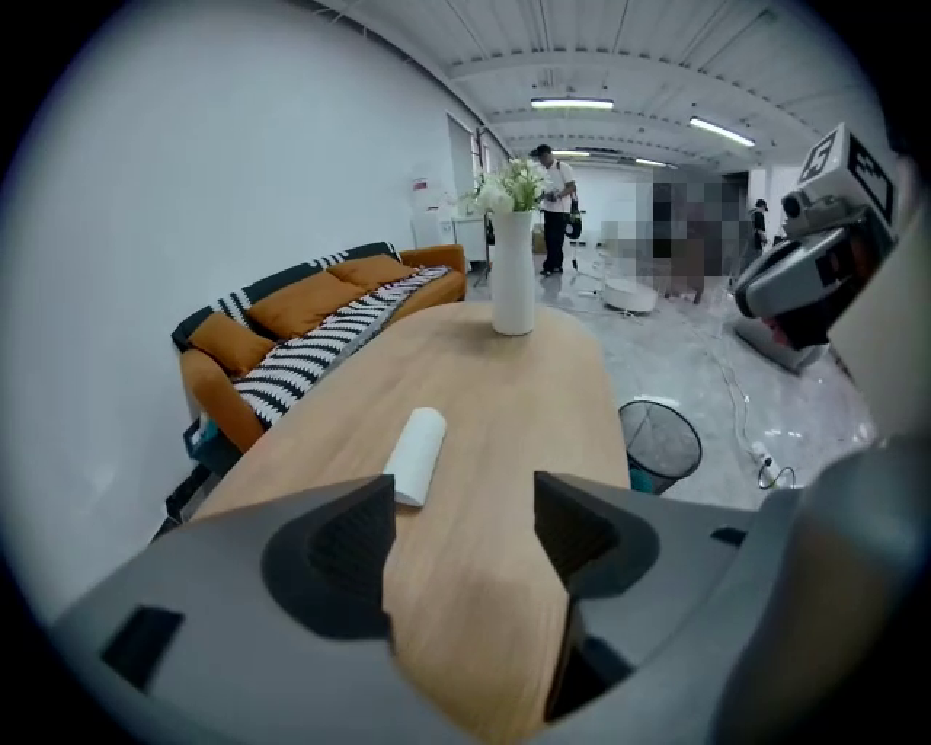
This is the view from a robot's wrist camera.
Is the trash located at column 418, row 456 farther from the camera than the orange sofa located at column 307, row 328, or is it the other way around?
orange sofa
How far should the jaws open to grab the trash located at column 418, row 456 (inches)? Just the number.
1.8
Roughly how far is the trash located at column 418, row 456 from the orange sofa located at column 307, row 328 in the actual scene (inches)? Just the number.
35.0
